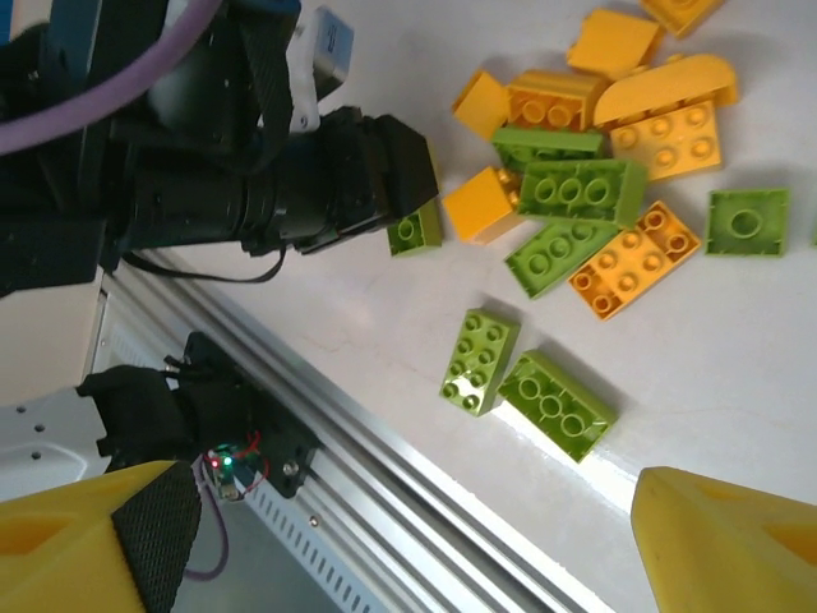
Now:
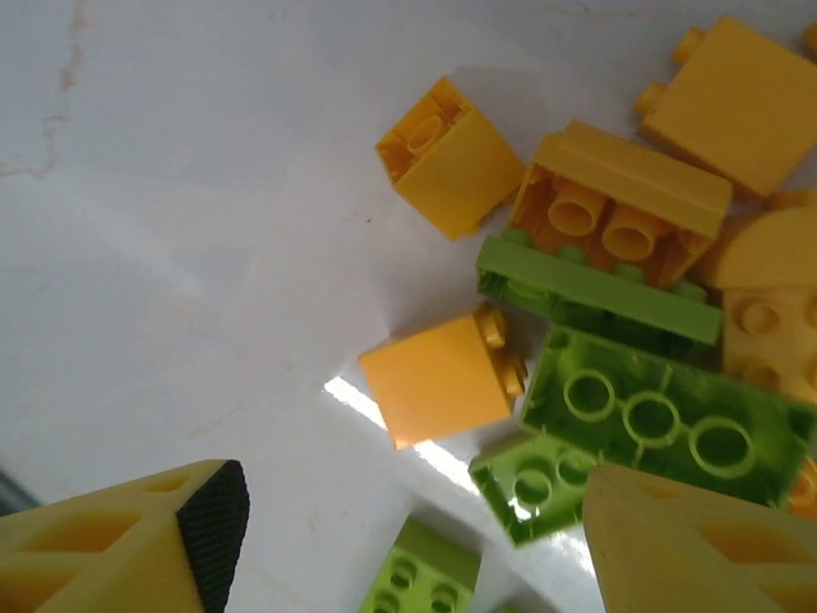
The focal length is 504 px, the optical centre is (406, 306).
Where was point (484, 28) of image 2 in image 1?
[499, 42]
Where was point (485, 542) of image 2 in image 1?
[523, 314]
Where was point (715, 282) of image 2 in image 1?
[594, 123]
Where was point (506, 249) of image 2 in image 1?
[502, 131]
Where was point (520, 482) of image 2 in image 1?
[531, 262]
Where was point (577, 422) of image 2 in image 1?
[540, 204]
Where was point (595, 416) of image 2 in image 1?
[548, 199]
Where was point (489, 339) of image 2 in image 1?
[501, 178]
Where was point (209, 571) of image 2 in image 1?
on the gripper
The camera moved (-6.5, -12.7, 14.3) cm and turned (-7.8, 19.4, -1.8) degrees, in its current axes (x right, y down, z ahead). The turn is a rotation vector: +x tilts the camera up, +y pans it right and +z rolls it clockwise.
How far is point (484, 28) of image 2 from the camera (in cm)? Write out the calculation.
In image 1: (499, 42)
Lens distortion: small
Without the rotation = (499, 42) rotated by (7.8, -19.4, 1.8) degrees = (337, -50)
Parallax in x = 337 - 484 = -147 px
Pixels from centre = 337 - 406 = -69 px
Depth = (focal length * move right - pixels from centre * move ahead) / parallax = (504 * (-6.5) - (-69) * 14.3) / (-147) = (-3276 - (-986.7)) / (-147) = -2289.3 / (-147) = 15.6 cm
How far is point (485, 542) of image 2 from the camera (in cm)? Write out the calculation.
In image 1: (523, 314)
Lens distortion: small
Without the rotation = (523, 314) rotated by (7.8, -19.4, 1.8) degrees = (351, 246)
Parallax in y = 246 - 542 = -296 px
Pixels from centre = 246 - 306 = -60 px
Depth = (focal length * move down - pixels from centre * move ahead) / parallax = (504 * (-12.7) - (-60) * 14.3) / (-296) = (-6400.8 - (-858)) / (-296) = -5542.8 / (-296) = 18.7 cm
